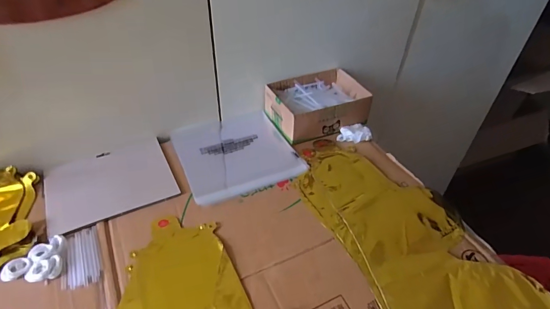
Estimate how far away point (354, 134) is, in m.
0.69
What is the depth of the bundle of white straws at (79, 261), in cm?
48.7
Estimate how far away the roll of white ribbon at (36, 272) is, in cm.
46.1
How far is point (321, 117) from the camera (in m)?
0.70
